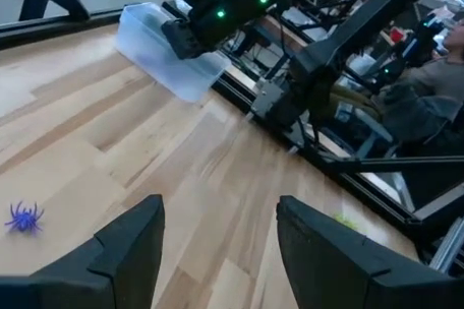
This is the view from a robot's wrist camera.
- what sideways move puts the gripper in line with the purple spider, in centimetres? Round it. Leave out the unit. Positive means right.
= -15
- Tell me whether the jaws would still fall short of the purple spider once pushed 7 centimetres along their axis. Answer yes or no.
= yes
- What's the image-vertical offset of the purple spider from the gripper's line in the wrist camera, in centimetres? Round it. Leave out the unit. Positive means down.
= 9
